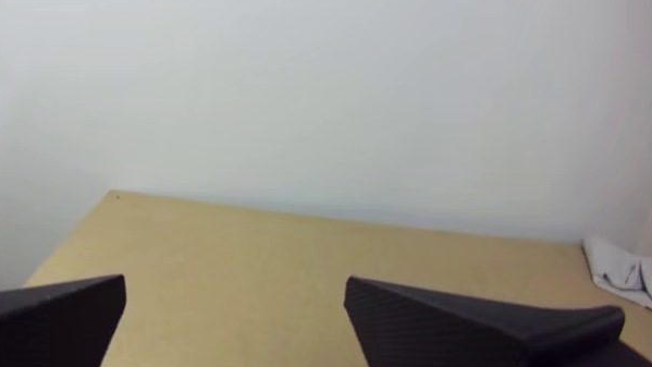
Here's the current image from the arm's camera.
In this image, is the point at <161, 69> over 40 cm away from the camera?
Yes

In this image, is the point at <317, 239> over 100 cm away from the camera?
No

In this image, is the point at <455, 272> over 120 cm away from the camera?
No

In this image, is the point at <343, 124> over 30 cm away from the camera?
Yes

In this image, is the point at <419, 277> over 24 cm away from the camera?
Yes

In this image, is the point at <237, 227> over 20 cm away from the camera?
Yes

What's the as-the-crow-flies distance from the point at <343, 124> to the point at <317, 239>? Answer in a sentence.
That's roughly 18.4 cm.

